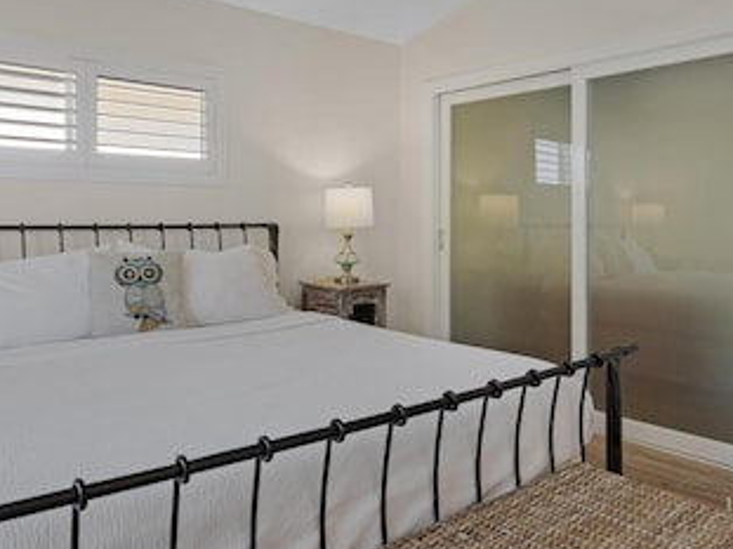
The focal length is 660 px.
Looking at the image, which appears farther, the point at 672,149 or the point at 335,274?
the point at 335,274

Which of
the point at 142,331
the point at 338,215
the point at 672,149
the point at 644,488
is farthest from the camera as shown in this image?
the point at 338,215

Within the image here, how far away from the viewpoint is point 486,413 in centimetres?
183

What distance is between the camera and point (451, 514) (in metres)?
1.74

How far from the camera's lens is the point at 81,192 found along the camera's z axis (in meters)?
3.27

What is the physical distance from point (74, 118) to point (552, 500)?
2760mm

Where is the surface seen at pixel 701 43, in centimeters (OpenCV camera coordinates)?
(159, -111, 309)

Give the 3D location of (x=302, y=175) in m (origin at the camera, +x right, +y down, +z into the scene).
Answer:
(-0.40, -0.63, 4.13)

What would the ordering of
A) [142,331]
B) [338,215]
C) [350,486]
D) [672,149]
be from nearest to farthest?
[350,486] → [142,331] → [672,149] → [338,215]

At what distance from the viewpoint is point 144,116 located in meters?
3.45

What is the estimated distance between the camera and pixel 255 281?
3.14 meters

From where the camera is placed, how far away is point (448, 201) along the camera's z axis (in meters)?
4.43

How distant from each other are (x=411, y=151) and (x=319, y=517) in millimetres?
3434

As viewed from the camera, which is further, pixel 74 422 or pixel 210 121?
pixel 210 121

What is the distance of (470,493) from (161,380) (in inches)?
37.6

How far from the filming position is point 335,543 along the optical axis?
1.49 m

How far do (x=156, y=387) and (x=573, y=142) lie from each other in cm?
265

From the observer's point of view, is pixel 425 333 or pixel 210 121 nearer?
pixel 210 121

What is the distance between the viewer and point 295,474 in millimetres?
1421

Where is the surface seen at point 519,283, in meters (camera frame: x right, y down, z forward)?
(0.92, 0.04, 4.05)

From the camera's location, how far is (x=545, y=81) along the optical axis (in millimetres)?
3781

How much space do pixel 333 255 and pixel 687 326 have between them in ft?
6.86

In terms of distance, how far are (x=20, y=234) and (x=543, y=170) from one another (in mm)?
2794
